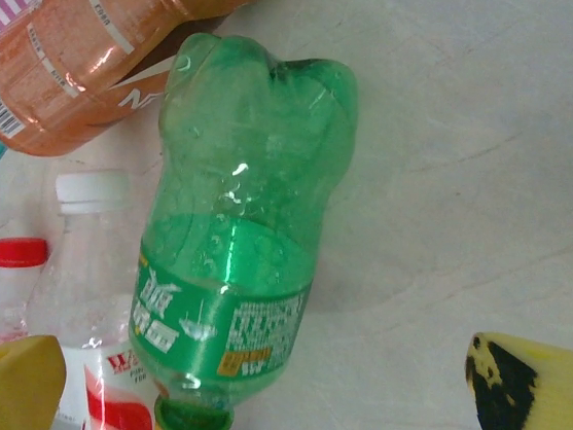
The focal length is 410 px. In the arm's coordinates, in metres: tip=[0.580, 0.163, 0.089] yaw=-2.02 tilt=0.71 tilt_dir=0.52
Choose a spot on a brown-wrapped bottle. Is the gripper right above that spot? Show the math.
Brown-wrapped bottle: pixel (97, 37)
Spot straight below the gripper: (371, 286)
Gap right in the picture ≈ -0.082 m
Gap up in the picture ≈ 0.092 m
Picture right, in the arm's axes = (cos(yaw), sin(yaw)) = (cos(-2.02), sin(-2.02)) = (-0.434, -0.901)
Picture up, in the arm's axes = (-sin(yaw), cos(yaw)) = (0.901, -0.434)
Move = gap right × picture right + gap up × picture up = -0.082 × (-0.434, -0.901) + 0.092 × (0.901, -0.434) = (0.118, 0.034) m
New position = tip + move = (0.580, 0.163) + (0.118, 0.034) = (0.698, 0.197) m
Distance to move = √(0.118² + 0.034²) = 0.123 m
Lined up (within 0.02 m)? 0.123 ≥ 0.02, so no
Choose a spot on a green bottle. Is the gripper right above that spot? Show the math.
Green bottle: pixel (243, 254)
Spot straight below the gripper: (371, 286)
Gap right in the picture ≈ -0.017 m
Gap up in the picture ≈ 0.019 m
Picture right, in the arm's axes = (cos(yaw), sin(yaw)) = (cos(-2.02), sin(-2.02)) = (-0.434, -0.901)
Picture up, in the arm's axes = (-sin(yaw), cos(yaw)) = (0.901, -0.434)
Move = gap right × picture right + gap up × picture up = -0.017 × (-0.434, -0.901) + 0.019 × (0.901, -0.434) = (0.024, 0.007) m
New position = tip + move = (0.580, 0.163) + (0.024, 0.007) = (0.604, 0.170) m
Distance to move = √(0.024² + 0.007²) = 0.025 m
Lined up (within 0.02 m)? 0.025 ≥ 0.02, so no
